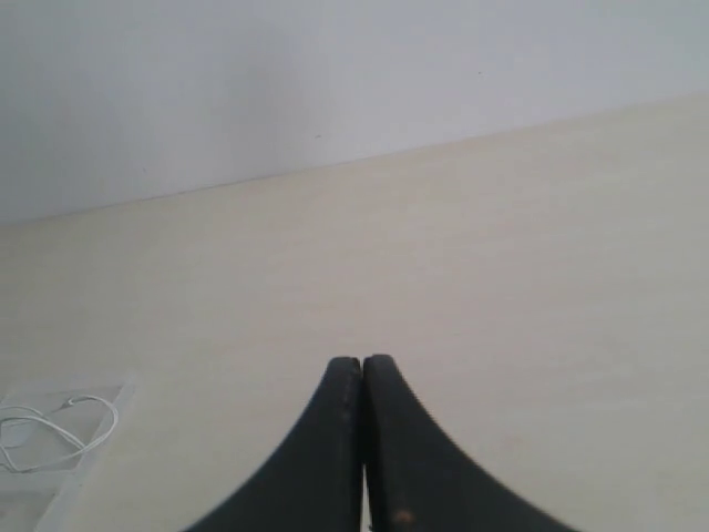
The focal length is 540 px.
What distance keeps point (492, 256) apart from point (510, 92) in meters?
0.276

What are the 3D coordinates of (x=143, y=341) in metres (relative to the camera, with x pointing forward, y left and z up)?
(0.484, 0.185, -0.086)

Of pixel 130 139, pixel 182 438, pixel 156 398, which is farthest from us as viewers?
pixel 130 139

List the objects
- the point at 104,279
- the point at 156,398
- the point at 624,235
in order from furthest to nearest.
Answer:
1. the point at 104,279
2. the point at 624,235
3. the point at 156,398

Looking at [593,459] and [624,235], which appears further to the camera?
[624,235]

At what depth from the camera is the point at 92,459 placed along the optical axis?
1.249 ft

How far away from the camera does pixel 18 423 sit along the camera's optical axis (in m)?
0.429

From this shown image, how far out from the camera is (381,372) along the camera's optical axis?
107mm

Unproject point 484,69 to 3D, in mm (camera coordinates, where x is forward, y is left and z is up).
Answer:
(641, -154, 205)

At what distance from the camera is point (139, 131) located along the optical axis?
0.716 m

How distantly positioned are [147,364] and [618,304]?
36.8cm

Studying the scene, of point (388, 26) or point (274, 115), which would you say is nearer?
point (388, 26)

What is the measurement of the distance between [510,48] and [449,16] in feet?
0.261

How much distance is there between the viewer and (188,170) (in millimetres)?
748

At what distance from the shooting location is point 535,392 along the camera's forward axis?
0.341 metres

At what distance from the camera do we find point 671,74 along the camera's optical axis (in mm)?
633

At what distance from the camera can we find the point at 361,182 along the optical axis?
0.659 metres

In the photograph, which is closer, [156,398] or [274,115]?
[156,398]

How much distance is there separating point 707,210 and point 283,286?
36.8 cm

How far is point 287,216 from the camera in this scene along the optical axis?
0.628m

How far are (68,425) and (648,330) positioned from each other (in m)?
0.420

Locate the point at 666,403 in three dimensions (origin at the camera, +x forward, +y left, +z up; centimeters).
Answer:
(31.4, -17.9, -9.1)

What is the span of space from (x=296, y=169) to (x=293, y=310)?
1.021ft
